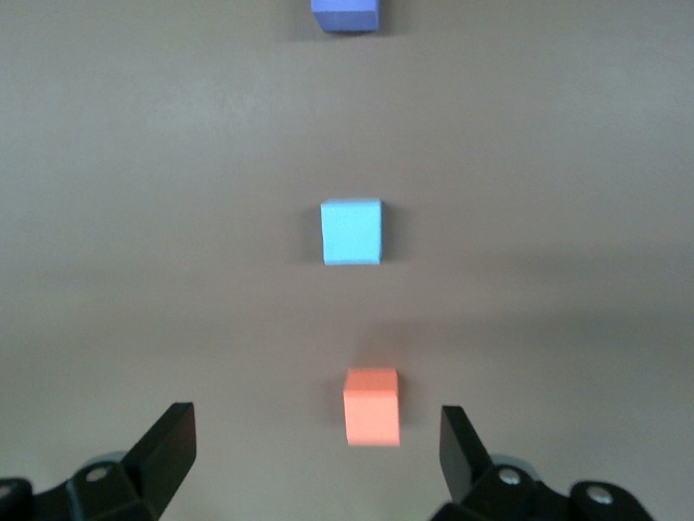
Query: Side offset from my fingertips to the blue block @ column 350, row 221?
Result: Right 0.6 in
Query: If the gripper moves 8 in in the direction it points, is it still short of the orange block @ column 370, row 393, or not?
Result: Yes
Query: Tell me whether the orange block @ column 370, row 393 is left or right of the end effector.
Result: Right
Query: How much further along its pointing direction must the tool tip go to reach the level of the blue block @ column 350, row 221?
Result: 11.1 in
Query: up or down in the picture so the gripper points at the blue block @ column 350, row 221
Result: Up
